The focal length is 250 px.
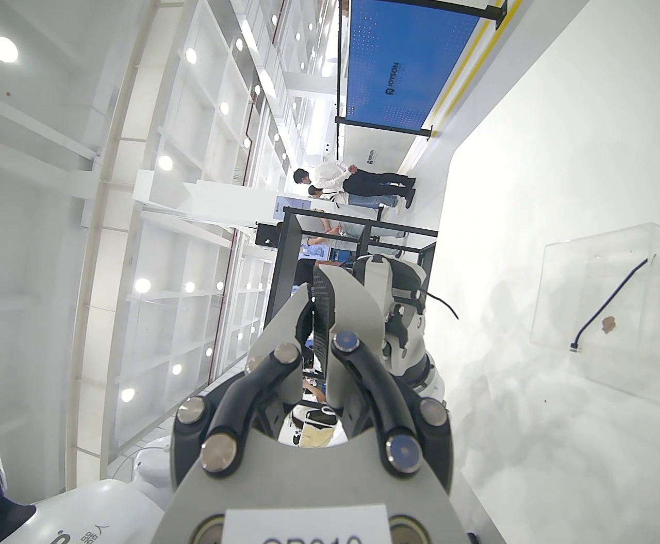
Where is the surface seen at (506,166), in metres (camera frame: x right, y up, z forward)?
(0.301, 0.149, 0.405)

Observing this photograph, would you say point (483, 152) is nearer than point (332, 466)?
No

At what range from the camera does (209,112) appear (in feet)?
17.818

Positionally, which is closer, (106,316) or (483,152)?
(483,152)

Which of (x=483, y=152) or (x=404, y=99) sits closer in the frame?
(x=483, y=152)

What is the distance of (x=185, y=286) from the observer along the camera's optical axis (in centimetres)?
564.3

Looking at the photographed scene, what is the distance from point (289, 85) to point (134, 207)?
4995 millimetres

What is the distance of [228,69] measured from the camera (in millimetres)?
5513

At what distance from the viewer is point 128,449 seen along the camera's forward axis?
434.3cm

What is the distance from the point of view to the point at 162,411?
534.2cm

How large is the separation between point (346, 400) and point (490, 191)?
1.599 feet

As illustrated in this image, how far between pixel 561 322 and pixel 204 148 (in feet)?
21.364

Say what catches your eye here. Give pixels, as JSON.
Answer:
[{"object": "white sticker", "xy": [307, 526]}]

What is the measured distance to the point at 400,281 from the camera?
261 millimetres

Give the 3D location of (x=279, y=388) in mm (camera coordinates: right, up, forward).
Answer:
(-17, -47, 85)

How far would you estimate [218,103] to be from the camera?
550.4 centimetres

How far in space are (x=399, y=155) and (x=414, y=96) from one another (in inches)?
69.93

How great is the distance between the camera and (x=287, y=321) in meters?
0.110
